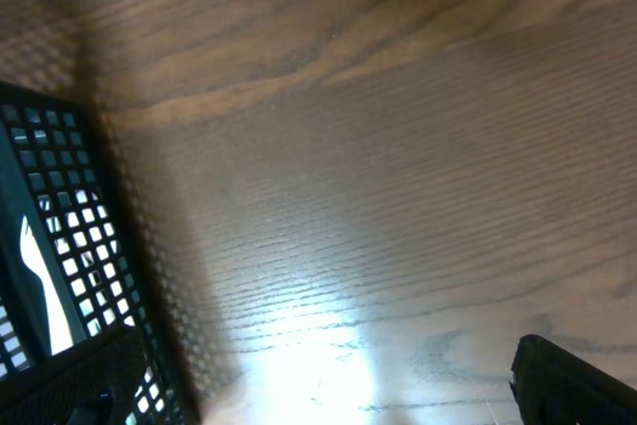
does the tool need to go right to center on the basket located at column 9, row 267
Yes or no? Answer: no
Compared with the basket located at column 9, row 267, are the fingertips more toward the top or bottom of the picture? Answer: bottom
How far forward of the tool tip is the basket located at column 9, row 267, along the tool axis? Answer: approx. 17.5 centimeters
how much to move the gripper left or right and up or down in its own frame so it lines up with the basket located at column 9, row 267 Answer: left by 23.6 centimeters and down by 8.4 centimeters
